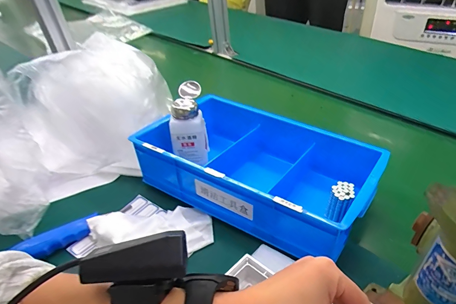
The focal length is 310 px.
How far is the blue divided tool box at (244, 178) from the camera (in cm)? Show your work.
Edges: (129, 136), (367, 211)
Actual span ≈ 39.3 cm
Span in the image = √((367 - 129)² + (211 - 136)²) = 250 px
Distance from the camera = focal length × actual span / span in the image = 310 × 39.3 / 250 = 48.7 cm
